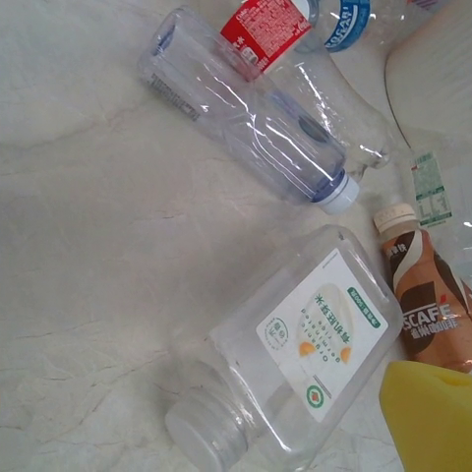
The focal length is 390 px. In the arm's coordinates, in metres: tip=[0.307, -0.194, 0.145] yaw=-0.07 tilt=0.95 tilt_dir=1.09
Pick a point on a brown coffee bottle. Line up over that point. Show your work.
Brown coffee bottle: pixel (427, 315)
Spot straight below the gripper: (65, 389)
Offset right in the picture ≈ 0.258 m
Offset up in the picture ≈ 0.052 m
Picture right, in the arm's axes = (cos(yaw), sin(yaw)) = (cos(-0.07), sin(-0.07)) = (0.998, -0.070)
Picture up, in the arm's axes = (-sin(yaw), cos(yaw)) = (0.070, 0.998)
Move = offset right * picture right + offset up * picture up = 0.258 * (0.998, -0.070) + 0.052 * (0.070, 0.998) = (0.261, 0.034) m
New position = tip + move = (0.307, -0.194) + (0.261, 0.034) = (0.568, -0.160) m
Distance to move = sqrt(0.261^2 + 0.034^2) = 0.263 m
Lined up before moving (within 0.02 m)? 0.263 >= 0.02, so no
